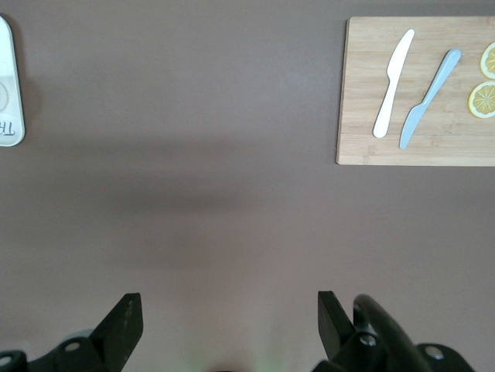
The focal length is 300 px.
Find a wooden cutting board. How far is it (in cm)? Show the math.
Location: (363, 116)
Edges: (415, 17), (415, 165)
Size in the image = 165 - 17 = 148 px
Physical size ≈ 24.3 cm
Distance from the camera = focal length · physical size / size in the image = 300 · 24.3 / 148 = 49.3 cm
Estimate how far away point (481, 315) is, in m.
0.62
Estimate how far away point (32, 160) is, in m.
0.55
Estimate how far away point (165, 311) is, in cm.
63.0
